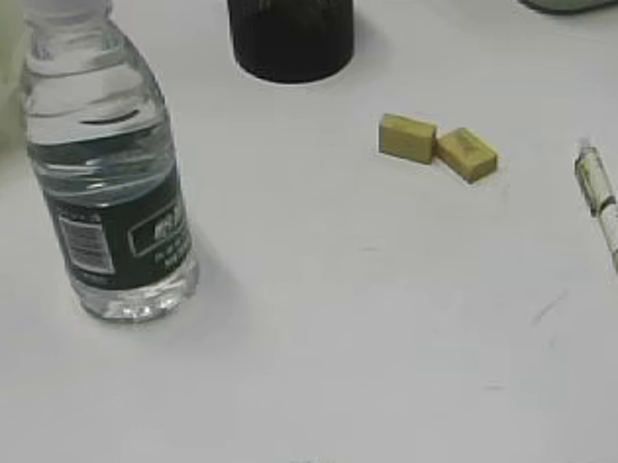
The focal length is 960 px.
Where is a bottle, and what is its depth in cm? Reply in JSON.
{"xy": [95, 110], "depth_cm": 37.8}
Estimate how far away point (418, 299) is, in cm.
47.7
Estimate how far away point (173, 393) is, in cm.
43.2
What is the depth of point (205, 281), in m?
0.480
